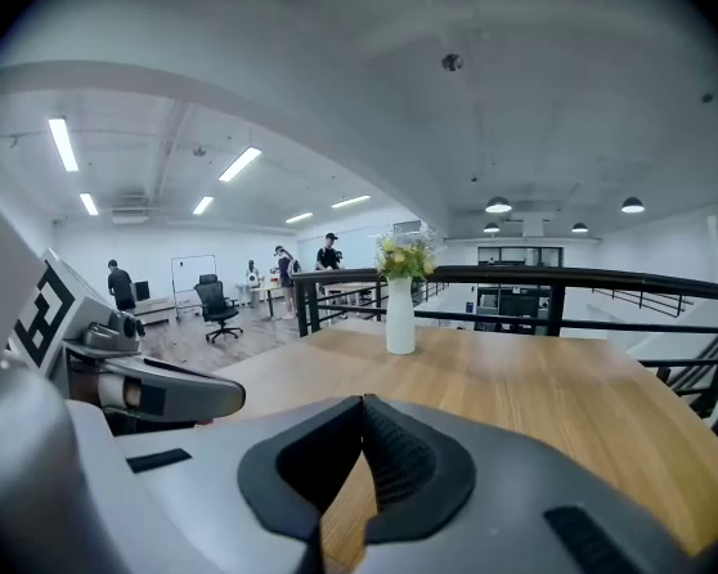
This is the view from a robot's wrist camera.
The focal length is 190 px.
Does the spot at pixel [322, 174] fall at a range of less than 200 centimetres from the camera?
nope
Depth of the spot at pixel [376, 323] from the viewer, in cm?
89.7 centimetres
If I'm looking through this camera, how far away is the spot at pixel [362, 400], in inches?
3.9 inches
